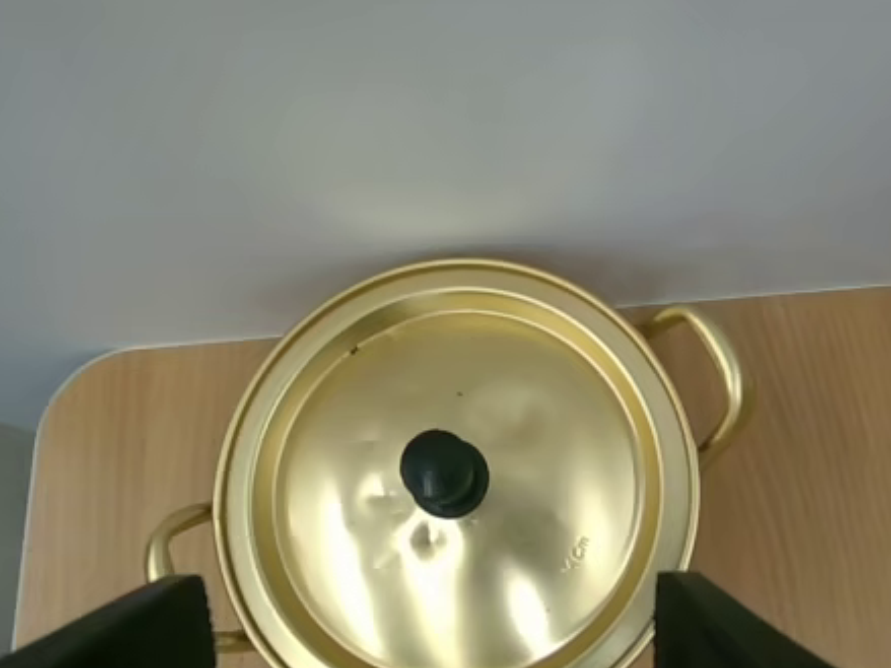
Does the black knob measure wider than 64 mm across? Write 1 for yes and 0 for no.

0

